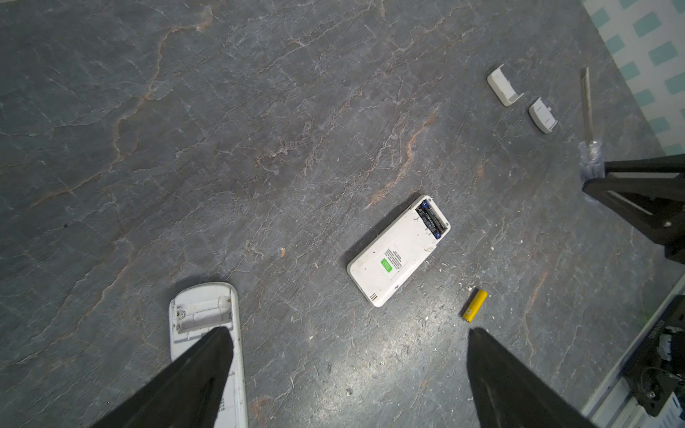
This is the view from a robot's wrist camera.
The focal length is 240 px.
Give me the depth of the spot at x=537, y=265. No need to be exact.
35 cm

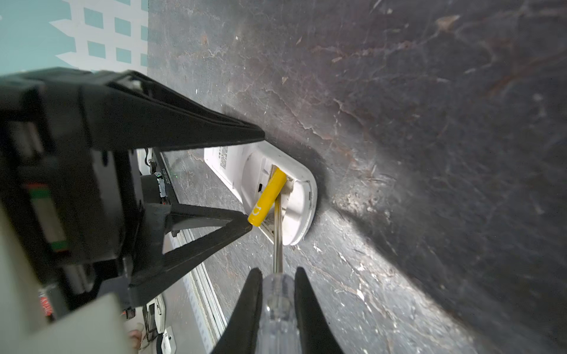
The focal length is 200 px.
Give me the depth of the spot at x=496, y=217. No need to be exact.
7 cm

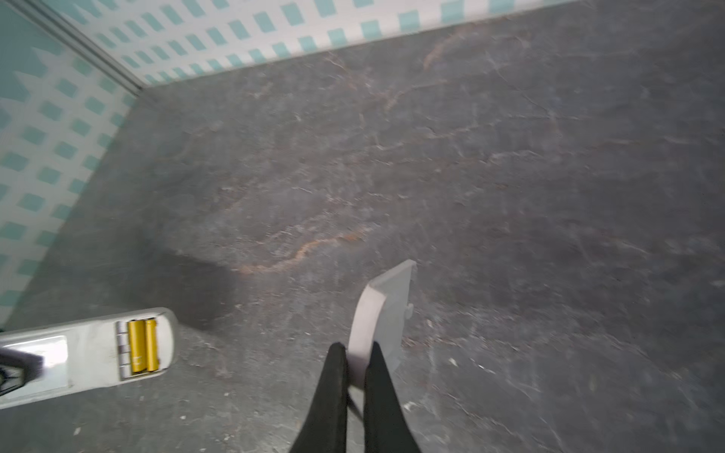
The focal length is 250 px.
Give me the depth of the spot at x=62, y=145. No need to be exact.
57 cm

